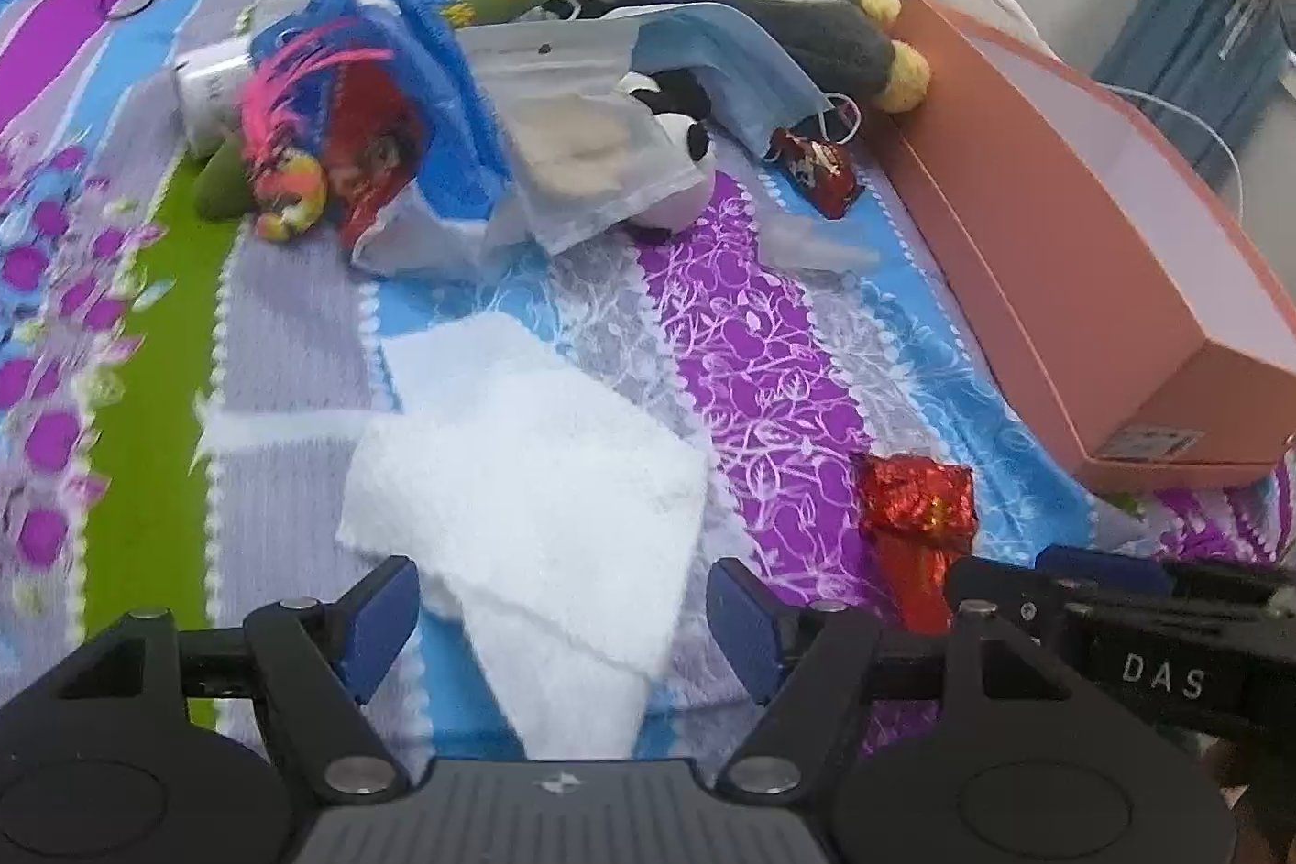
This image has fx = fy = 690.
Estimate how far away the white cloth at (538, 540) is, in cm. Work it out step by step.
Real size ≈ 11.2 cm
Endpoints: (346, 489), (685, 580)
Size in pixels = √((685 − 346)² + (580 − 489)²) = 351 px
Distance from the camera = focal length × real size / size in pixels = 690 × 11.2 / 351 = 22.0 cm
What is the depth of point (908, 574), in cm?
22.5
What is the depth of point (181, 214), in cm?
27.4
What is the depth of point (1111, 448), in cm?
25.0
